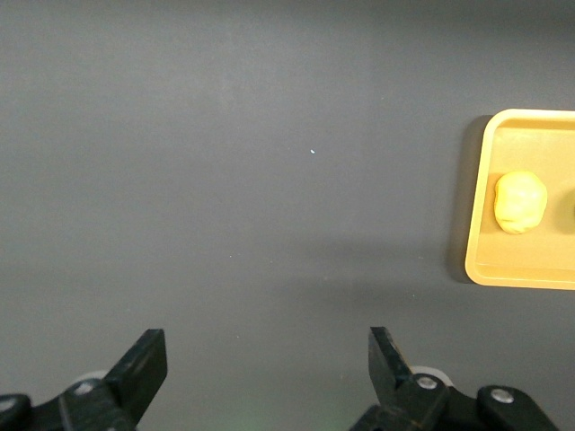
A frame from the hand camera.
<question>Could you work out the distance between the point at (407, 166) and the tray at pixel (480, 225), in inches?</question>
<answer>5.6 in.</answer>
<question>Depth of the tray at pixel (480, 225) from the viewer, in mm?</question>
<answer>525 mm.</answer>
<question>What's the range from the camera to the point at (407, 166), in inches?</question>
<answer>21.0 in.</answer>
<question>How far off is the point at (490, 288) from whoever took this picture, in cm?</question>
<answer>56.8 cm.</answer>
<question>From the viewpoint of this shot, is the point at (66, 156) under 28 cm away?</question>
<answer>No.</answer>
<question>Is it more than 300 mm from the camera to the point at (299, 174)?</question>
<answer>Yes.</answer>
